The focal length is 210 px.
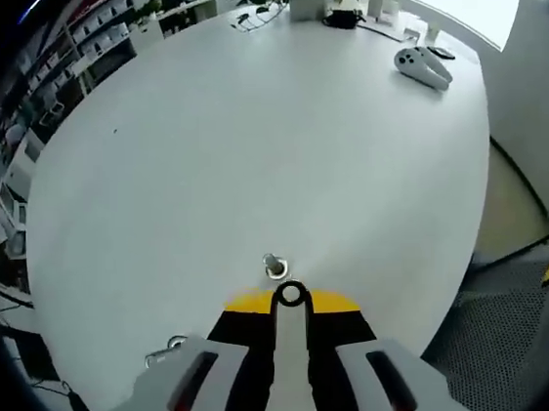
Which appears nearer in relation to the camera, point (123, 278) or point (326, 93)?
point (123, 278)

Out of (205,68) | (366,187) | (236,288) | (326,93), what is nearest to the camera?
(236,288)

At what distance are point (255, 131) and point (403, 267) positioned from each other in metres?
0.242

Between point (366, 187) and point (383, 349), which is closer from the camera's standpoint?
point (383, 349)

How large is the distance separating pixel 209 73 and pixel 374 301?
0.473 m

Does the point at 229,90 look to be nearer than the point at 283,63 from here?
Yes

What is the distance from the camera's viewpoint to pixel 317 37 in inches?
16.21

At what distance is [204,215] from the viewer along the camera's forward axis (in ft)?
0.713

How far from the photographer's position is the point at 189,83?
0.348m

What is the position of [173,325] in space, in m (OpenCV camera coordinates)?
(-0.106, 0.124, 0.169)

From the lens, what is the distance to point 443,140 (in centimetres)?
23.3

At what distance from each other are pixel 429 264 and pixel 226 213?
0.226 meters

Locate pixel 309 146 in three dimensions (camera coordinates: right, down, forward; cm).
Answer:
(4.2, -7.1, 24.2)

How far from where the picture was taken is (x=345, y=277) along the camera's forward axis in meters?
0.176

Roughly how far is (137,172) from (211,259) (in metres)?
0.186

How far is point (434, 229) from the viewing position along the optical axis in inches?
7.15

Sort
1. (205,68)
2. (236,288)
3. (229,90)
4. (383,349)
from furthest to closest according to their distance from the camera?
(205,68) > (229,90) > (236,288) > (383,349)

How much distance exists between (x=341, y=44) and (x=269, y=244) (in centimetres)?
51.3

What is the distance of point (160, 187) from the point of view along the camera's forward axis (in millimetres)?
240

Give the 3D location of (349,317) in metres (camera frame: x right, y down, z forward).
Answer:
(0.030, 0.047, 0.073)

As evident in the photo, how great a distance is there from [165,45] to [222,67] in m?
0.517

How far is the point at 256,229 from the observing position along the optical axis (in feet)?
0.673

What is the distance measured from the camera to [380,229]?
19.1 cm
